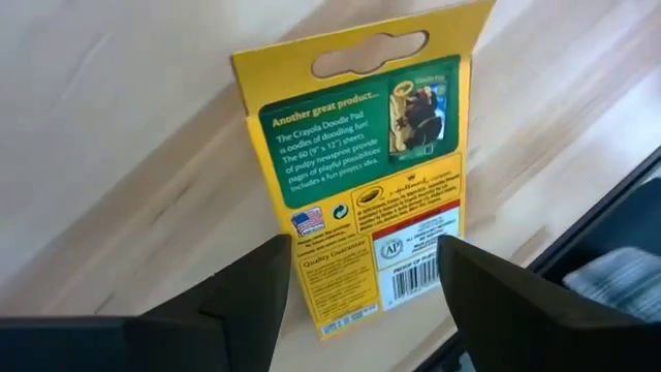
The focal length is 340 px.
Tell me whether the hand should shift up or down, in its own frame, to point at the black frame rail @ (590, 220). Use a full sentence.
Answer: In the gripper's frame, the vertical direction toward the black frame rail @ (590, 220) is down.
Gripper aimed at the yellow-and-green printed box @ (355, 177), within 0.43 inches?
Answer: no
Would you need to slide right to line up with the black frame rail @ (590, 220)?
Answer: yes
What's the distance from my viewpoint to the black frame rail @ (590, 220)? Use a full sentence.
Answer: The distance between the camera and the black frame rail @ (590, 220) comes out to 8.0 inches.
